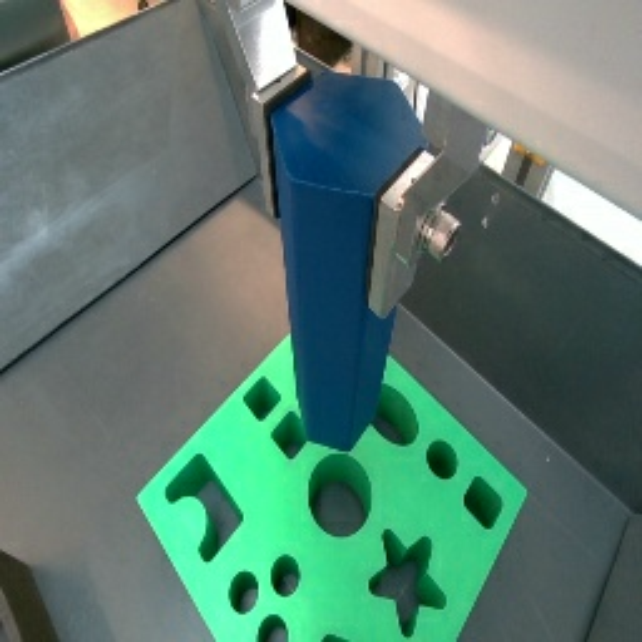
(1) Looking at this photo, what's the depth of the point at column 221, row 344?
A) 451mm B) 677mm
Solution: A
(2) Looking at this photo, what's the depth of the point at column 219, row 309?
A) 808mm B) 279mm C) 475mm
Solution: C
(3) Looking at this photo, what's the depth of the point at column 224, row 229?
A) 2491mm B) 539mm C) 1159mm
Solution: B
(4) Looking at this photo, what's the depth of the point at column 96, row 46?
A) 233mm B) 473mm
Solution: B
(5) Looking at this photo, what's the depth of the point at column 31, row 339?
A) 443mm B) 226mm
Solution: A
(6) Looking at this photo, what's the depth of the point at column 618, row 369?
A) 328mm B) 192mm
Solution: A
